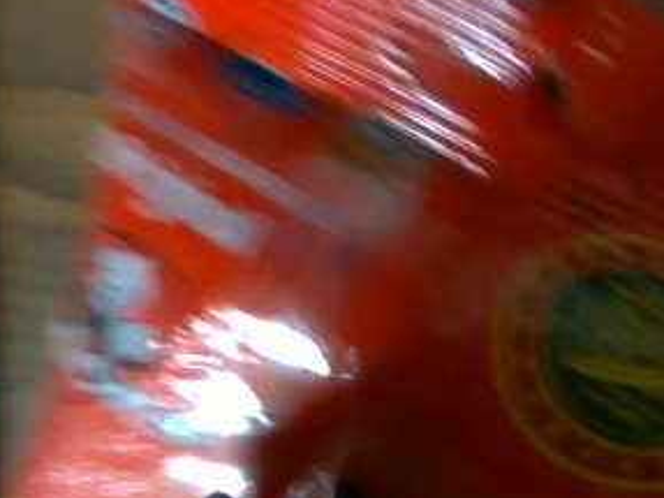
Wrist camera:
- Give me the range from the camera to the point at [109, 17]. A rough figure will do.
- 129 millimeters
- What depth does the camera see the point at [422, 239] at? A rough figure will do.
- 85 millimeters
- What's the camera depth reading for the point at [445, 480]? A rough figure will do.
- 87 millimeters
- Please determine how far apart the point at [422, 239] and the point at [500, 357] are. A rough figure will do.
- 16 millimeters
